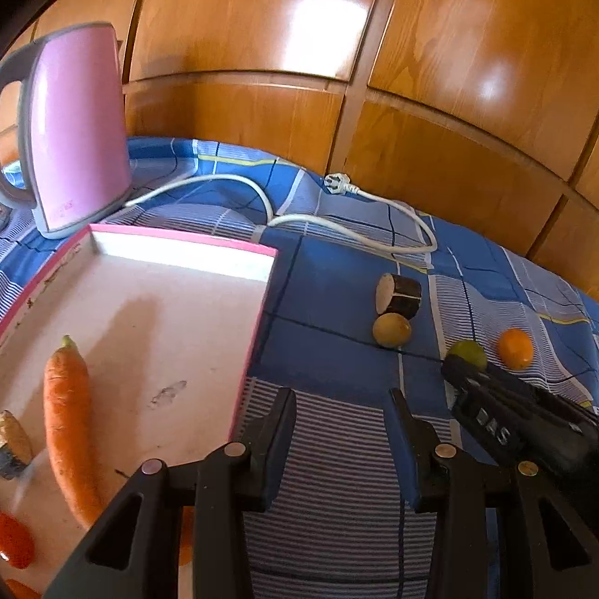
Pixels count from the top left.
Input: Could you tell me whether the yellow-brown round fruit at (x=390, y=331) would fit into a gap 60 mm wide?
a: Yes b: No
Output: a
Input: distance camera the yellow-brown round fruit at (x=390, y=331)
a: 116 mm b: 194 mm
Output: b
